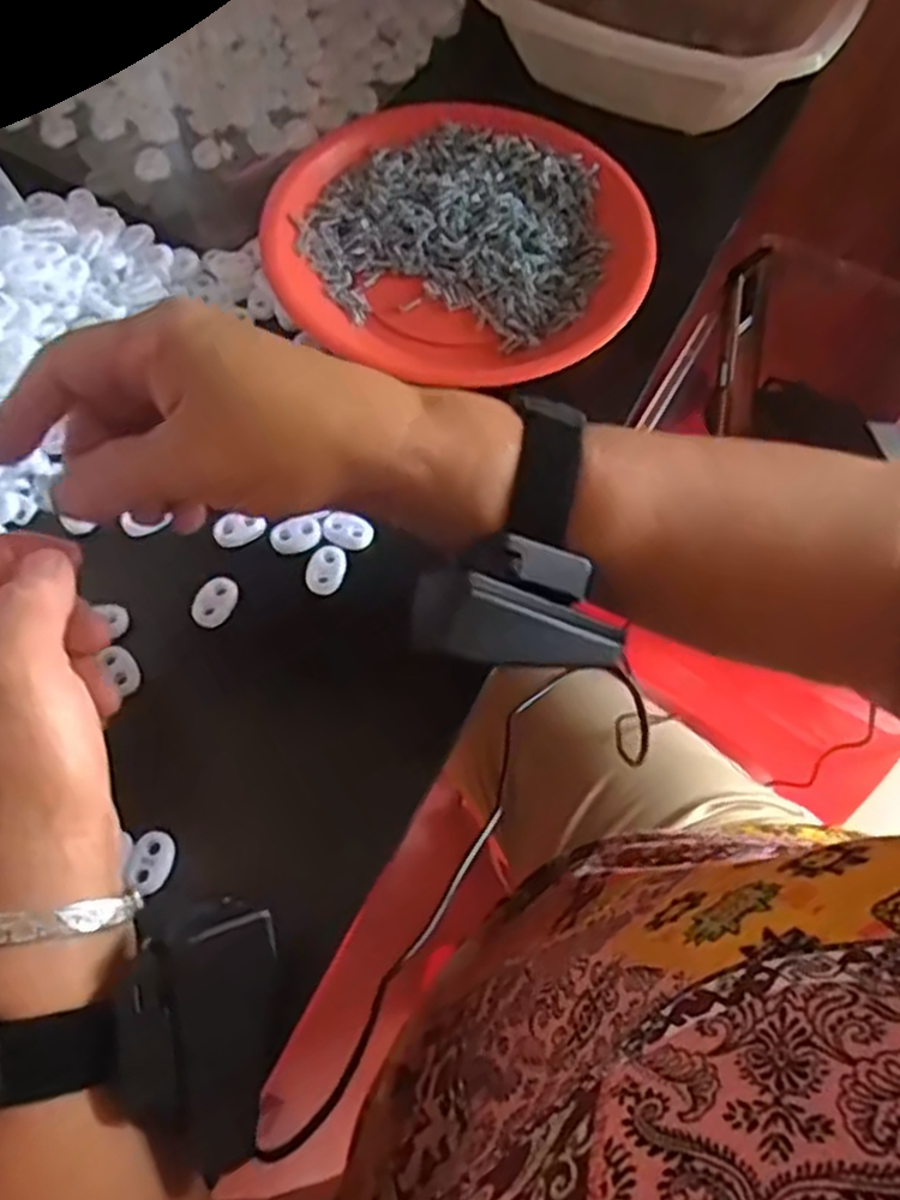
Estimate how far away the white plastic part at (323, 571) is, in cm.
38.1
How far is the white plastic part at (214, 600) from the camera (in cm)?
37.1
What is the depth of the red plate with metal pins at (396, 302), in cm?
45.1
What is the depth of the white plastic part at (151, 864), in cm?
32.3
